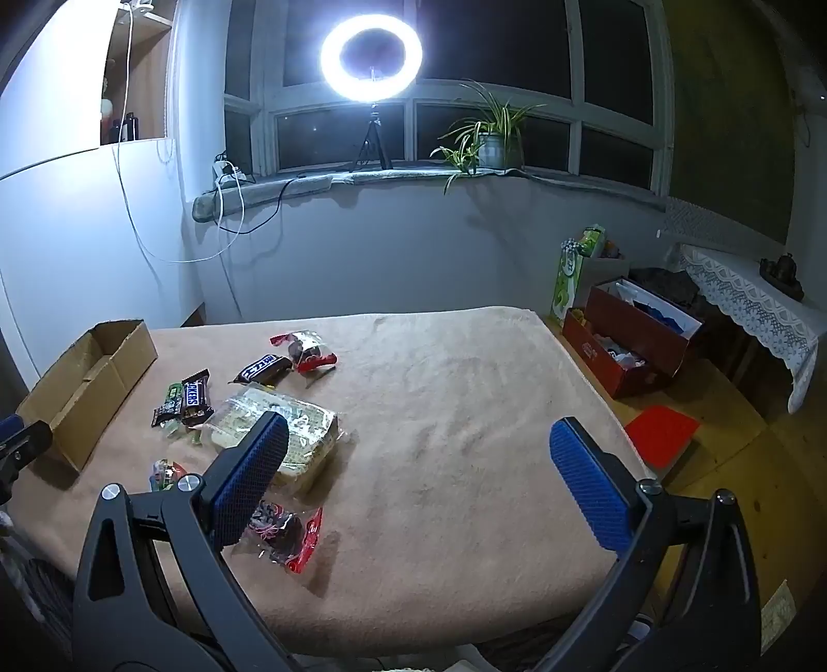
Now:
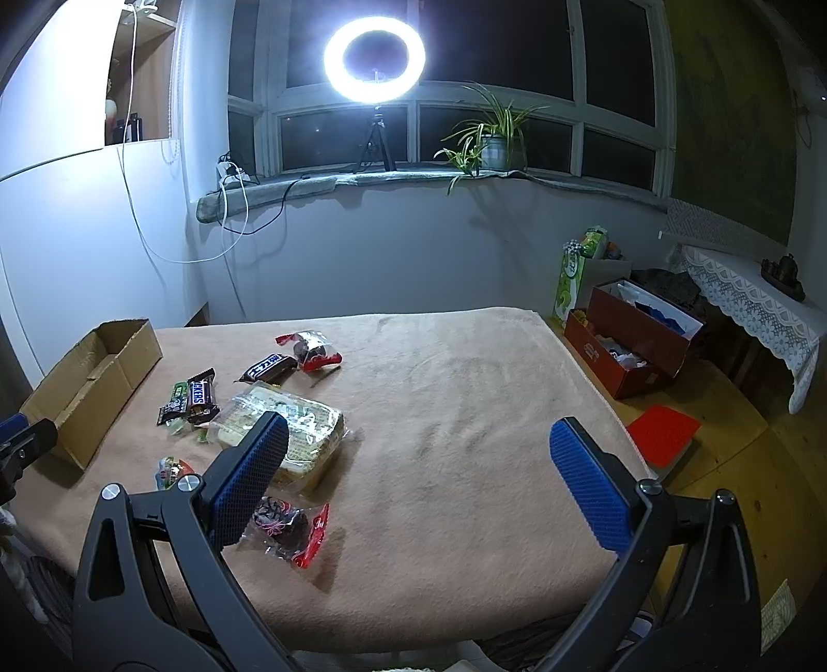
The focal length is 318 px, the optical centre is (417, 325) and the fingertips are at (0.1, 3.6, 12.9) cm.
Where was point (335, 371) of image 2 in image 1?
[330, 372]
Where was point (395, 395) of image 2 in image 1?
[390, 396]
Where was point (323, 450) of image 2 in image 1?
[317, 453]
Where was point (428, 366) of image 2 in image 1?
[424, 367]
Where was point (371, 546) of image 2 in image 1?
[367, 550]
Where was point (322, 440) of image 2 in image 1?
[316, 443]
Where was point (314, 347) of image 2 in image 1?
[308, 347]
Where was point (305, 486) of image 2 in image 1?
[299, 489]
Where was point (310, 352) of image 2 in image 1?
[305, 352]
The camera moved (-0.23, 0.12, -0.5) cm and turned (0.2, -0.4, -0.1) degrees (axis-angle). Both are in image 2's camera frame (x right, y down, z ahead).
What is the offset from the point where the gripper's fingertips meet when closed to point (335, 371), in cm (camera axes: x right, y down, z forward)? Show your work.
Match in image 1: (330, 372)
Lens distortion: small
With the camera's turn undone = (330, 372) rotated by (-0.2, 0.4, 0.1) degrees = (332, 373)
Disparity in x = 332 - 335 = -3 px, too small to triangulate
Estimated depth: about 36.7 cm
Right of the camera: about -9.8 cm
Down from the camera: about 5.5 cm
Offset = (right, down, depth) - fingertips = (-9.8, 5.5, 36.7) - (0.1, 3.6, 12.9) = (-9.9, 1.9, 23.8) cm
If I closed now, would that point be between the fingertips? no
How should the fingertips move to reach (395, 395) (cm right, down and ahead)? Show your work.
Match in image 1: (390, 396)
Lens distortion: small
With the camera's turn undone = (390, 396) rotated by (-0.2, 0.4, 0.1) degrees = (392, 397)
Disparity in x = 392 - 395 = -3 px, too small to triangulate
Estimated depth: about 33.2 cm
Right of the camera = (x - centre x) * depth / focal length = (395 - 417) * 33.2 / 318 = -2.3 cm
Down from the camera = (y - centre y) * depth / focal length = (395 - 325) * 33.2 / 318 = 7.3 cm
Offset = (right, down, depth) - fingertips = (-2.3, 7.3, 33.2) - (0.1, 3.6, 12.9) = (-2.4, 3.7, 20.3) cm
If I closed now, would that point be between the fingertips? no
